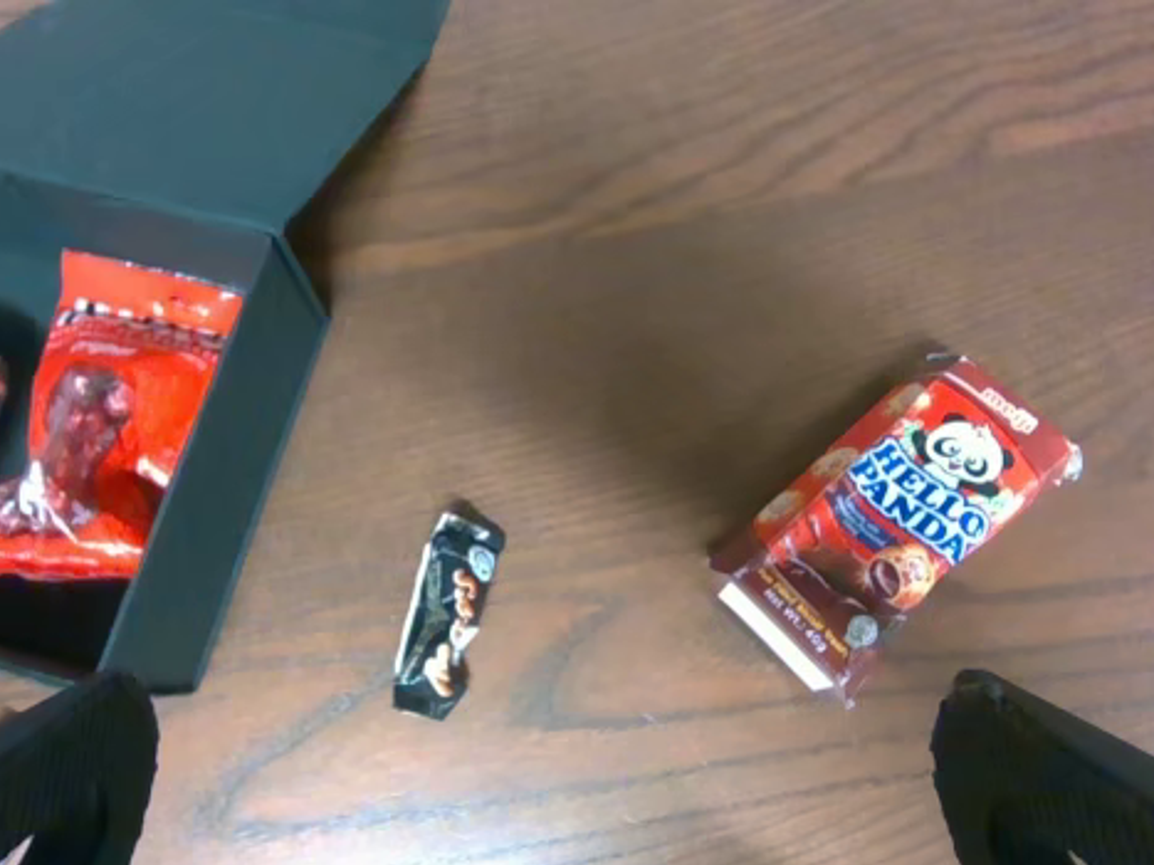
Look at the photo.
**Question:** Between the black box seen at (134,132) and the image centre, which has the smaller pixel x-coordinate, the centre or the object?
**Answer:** The object

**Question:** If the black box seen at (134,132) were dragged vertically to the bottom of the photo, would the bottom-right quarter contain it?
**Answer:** No

